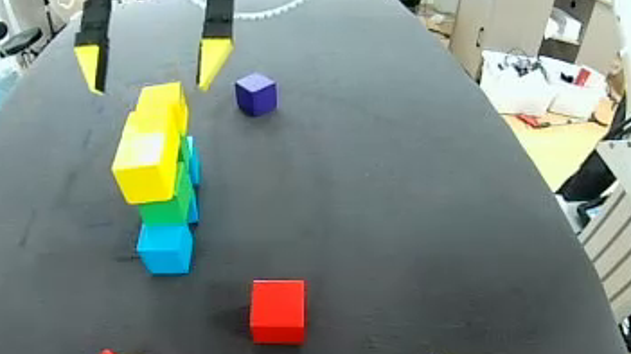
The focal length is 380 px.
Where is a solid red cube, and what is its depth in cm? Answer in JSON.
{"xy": [277, 299], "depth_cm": 22.0}
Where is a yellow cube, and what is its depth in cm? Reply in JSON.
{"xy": [146, 155], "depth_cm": 20.9}
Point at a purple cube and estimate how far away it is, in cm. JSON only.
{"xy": [254, 88], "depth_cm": 35.4}
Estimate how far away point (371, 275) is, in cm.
25.9
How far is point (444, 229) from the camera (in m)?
0.283
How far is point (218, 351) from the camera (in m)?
0.227
